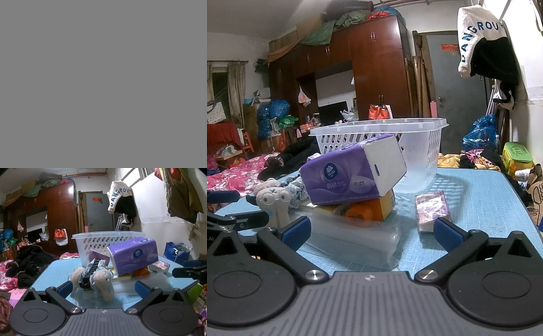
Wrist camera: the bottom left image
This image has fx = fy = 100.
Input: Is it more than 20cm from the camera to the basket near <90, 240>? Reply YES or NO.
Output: YES
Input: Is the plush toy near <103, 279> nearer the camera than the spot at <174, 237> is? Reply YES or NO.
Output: YES
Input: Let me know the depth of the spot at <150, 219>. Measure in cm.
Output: Around 108.2cm
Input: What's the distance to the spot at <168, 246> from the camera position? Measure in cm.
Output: Around 70.7cm
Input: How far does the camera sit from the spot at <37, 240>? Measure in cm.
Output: Around 229.2cm
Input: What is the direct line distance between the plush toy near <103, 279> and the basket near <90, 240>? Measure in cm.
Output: Around 20.1cm
